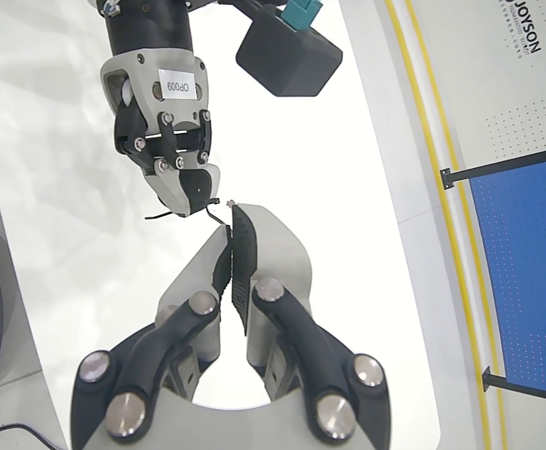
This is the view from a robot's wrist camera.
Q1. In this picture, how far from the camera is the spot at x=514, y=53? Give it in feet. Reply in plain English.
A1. Roughly 4.4 feet from the viewpoint.

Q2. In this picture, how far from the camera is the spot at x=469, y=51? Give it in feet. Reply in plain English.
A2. Roughly 4.9 feet from the viewpoint.

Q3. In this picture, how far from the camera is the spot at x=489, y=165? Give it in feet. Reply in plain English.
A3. Roughly 5.2 feet from the viewpoint.

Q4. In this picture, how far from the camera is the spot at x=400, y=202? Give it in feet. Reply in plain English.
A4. Roughly 4.9 feet from the viewpoint.

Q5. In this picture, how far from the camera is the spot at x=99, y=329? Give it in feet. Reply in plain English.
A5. Roughly 0.9 feet from the viewpoint.

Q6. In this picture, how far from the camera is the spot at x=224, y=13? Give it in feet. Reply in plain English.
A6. Roughly 1.3 feet from the viewpoint.

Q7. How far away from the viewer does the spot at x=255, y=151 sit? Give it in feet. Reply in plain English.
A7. Looks like 1.3 feet.

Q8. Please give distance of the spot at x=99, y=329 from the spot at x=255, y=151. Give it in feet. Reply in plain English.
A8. About 0.9 feet, straight-line.

